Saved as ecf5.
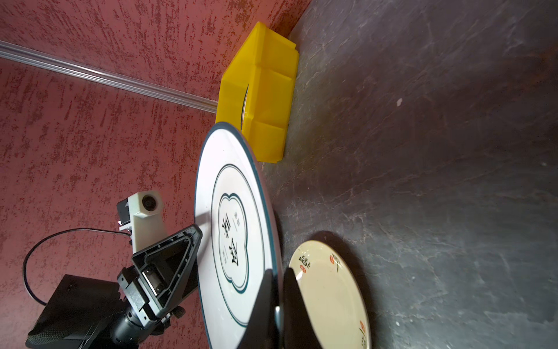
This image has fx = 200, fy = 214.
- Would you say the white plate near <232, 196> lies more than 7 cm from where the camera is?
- yes
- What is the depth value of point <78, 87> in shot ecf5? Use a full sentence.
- From where the picture was taken, point <78, 87> in shot ecf5 is about 64.5 cm away.
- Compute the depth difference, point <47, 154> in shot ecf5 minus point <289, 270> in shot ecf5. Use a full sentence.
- The depth gap between point <289, 270> in shot ecf5 and the farther point <47, 154> in shot ecf5 is 49.7 cm.
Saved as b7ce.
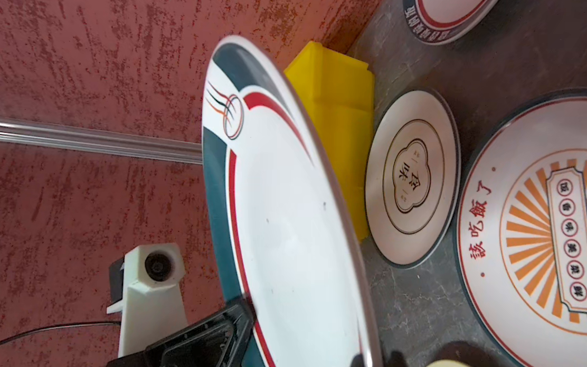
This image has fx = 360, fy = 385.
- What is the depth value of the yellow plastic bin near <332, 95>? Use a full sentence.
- The camera is separated from the yellow plastic bin near <332, 95> by 45.0 cm.
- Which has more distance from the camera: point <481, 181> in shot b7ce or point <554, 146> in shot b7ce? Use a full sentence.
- Given point <554, 146> in shot b7ce and point <481, 181> in shot b7ce, the farther one from the lens is point <481, 181> in shot b7ce.
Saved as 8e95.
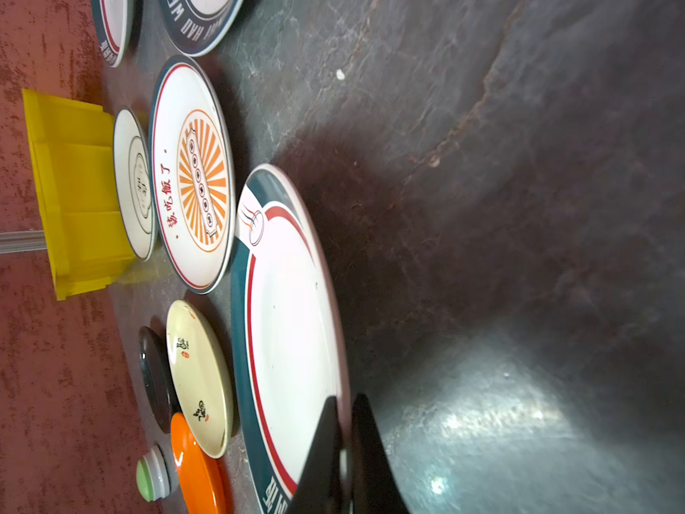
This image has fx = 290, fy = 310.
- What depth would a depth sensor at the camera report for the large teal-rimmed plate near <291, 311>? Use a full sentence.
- In this image, the depth of the large teal-rimmed plate near <291, 311> is roughly 16.4 cm.
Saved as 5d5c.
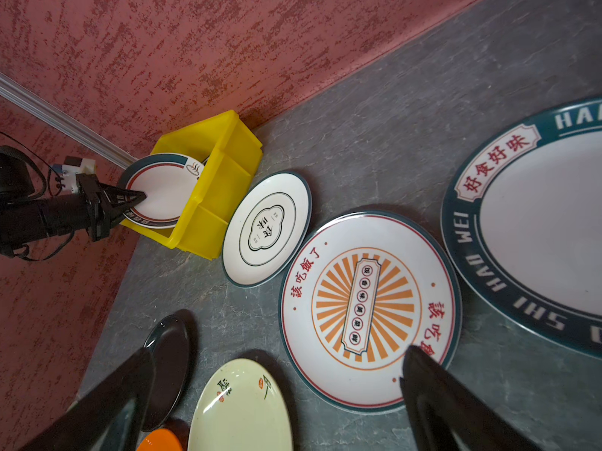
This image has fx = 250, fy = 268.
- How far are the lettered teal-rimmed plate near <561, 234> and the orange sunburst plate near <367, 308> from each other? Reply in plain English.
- Straight-line distance, the lettered teal-rimmed plate near <561, 234> to the orange sunburst plate near <367, 308>: 15.5 cm.
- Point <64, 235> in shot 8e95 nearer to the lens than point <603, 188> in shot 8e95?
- no
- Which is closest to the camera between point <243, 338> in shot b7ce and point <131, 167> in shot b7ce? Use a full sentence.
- Point <243, 338> in shot b7ce and point <131, 167> in shot b7ce differ in depth, and the closer of them is point <243, 338> in shot b7ce.
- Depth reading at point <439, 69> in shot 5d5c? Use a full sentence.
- The depth of point <439, 69> in shot 5d5c is 33.9 cm.
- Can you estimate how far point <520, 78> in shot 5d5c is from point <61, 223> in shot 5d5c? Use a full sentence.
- The estimated distance from point <520, 78> in shot 5d5c to point <61, 223> in shot 5d5c is 60.7 cm.
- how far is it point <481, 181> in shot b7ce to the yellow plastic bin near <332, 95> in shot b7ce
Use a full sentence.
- In the real scene, point <481, 181> in shot b7ce and the yellow plastic bin near <332, 95> in shot b7ce are separated by 23.1 cm, point to point.
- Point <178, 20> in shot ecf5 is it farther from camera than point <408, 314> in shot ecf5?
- yes
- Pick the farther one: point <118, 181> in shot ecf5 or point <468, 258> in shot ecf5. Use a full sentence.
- For point <118, 181> in shot ecf5 versus point <468, 258> in shot ecf5, the deeper object is point <118, 181> in shot ecf5.
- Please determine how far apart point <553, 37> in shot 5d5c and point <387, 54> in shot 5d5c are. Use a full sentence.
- The distance of point <553, 37> in shot 5d5c from point <387, 54> in shot 5d5c is about 19.1 cm.
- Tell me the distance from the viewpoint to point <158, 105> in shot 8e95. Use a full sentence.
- The photo places point <158, 105> in shot 8e95 at a depth of 26.8 cm.
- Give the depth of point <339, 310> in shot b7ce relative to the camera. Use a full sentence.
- The range from the camera to point <339, 310> in shot b7ce is 13.0 cm.
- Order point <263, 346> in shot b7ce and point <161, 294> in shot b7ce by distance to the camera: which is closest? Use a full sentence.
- Between point <263, 346> in shot b7ce and point <161, 294> in shot b7ce, the lens is nearest to point <263, 346> in shot b7ce.
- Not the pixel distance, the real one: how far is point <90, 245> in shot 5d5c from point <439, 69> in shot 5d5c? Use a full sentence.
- The segment joining point <90, 245> in shot 5d5c and point <439, 69> in shot 5d5c has a length of 85.3 cm.
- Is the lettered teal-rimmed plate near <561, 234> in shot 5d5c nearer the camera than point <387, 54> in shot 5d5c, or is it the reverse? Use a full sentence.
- Measured from the camera, the closer of the lettered teal-rimmed plate near <561, 234> in shot 5d5c and point <387, 54> in shot 5d5c is the lettered teal-rimmed plate near <561, 234> in shot 5d5c.
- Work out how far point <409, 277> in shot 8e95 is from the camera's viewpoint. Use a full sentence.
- The z-distance from the camera to point <409, 277> in shot 8e95 is 12.7 cm.
